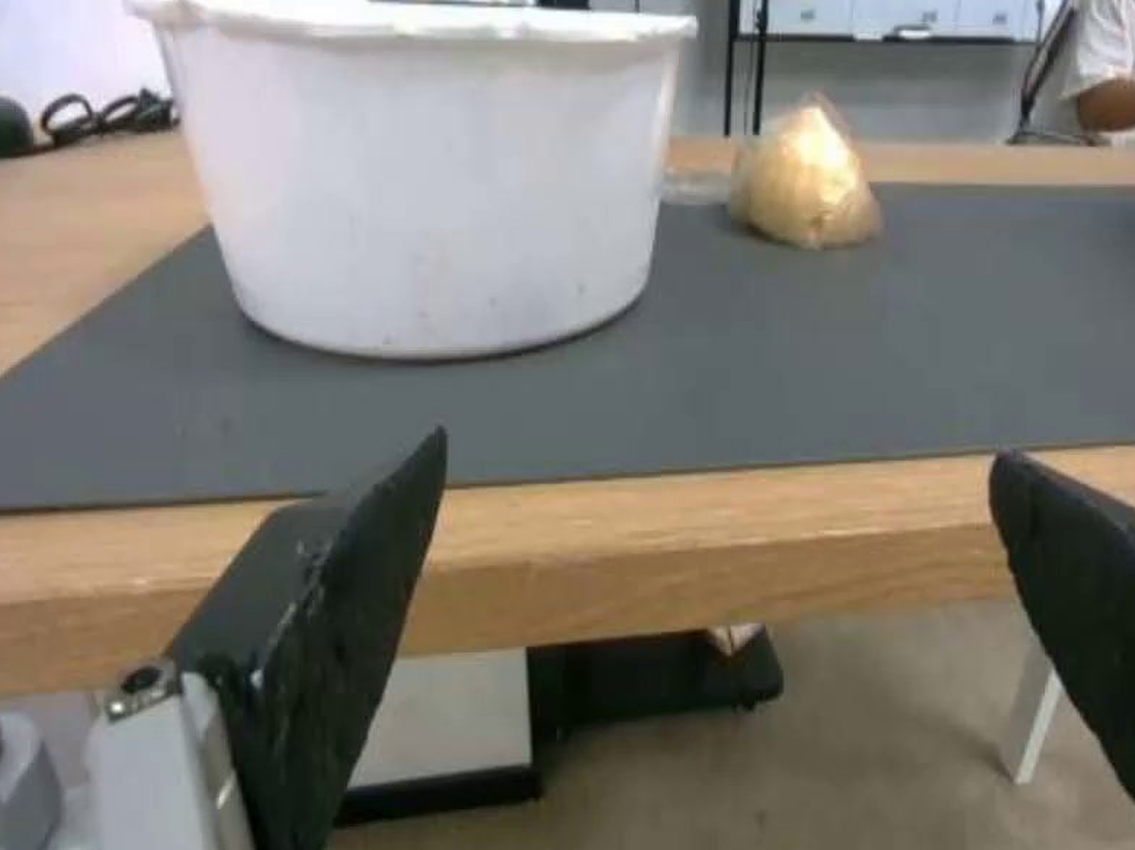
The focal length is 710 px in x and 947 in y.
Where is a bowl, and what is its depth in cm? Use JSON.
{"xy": [416, 195], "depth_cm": 24.9}
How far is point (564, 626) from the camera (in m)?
0.216
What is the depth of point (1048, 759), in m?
1.226
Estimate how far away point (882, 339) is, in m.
0.333
